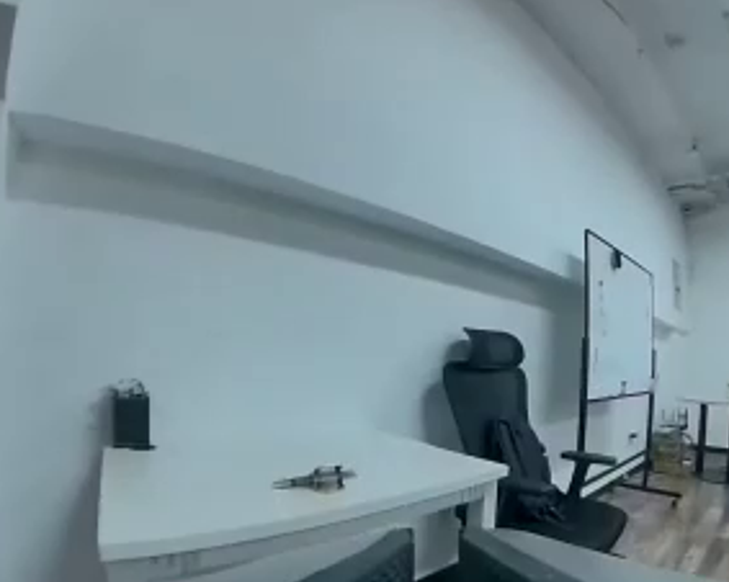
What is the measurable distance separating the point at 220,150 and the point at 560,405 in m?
2.473

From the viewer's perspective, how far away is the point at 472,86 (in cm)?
191.3

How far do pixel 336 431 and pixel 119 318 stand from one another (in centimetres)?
81.9

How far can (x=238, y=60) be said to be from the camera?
1214 millimetres

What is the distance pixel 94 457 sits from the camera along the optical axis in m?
0.997

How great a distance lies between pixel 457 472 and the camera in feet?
2.903

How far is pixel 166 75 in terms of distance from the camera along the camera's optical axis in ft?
3.555

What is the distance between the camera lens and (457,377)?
1.676m

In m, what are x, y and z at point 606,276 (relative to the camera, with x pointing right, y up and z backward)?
(1.584, 0.130, -2.261)

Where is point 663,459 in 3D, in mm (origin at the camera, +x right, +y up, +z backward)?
(3213, -1799, -3178)

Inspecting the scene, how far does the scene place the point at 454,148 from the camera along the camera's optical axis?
1770 millimetres

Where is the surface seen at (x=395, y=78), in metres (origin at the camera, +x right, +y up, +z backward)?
(0.108, 0.920, -1.605)

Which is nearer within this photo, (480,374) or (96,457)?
(96,457)

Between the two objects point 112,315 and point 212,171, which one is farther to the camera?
point 212,171

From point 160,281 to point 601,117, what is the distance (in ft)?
11.963

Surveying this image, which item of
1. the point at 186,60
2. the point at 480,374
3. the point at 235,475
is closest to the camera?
the point at 235,475

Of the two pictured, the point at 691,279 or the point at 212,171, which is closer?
the point at 212,171

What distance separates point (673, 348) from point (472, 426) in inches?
168.62

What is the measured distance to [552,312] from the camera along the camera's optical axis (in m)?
2.432

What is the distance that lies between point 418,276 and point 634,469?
332.6cm

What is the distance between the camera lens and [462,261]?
1.965 m

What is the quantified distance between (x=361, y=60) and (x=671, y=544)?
127.14 inches

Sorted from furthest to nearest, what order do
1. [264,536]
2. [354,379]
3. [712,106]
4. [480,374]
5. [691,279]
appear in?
[691,279] > [712,106] > [480,374] > [354,379] > [264,536]
